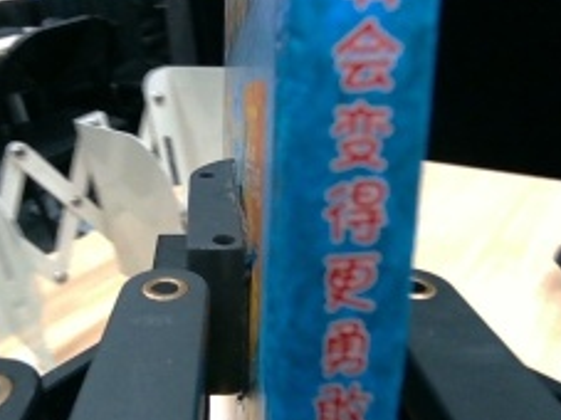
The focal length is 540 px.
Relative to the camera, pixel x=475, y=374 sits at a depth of 0.07 m.
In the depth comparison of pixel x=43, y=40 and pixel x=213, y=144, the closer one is pixel x=213, y=144.
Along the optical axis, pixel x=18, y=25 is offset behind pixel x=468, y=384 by 1.97 m.
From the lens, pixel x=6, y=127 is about 1.97 m away.
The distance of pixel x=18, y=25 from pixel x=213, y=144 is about 2.00 m.
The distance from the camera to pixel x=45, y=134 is 1.86 m.
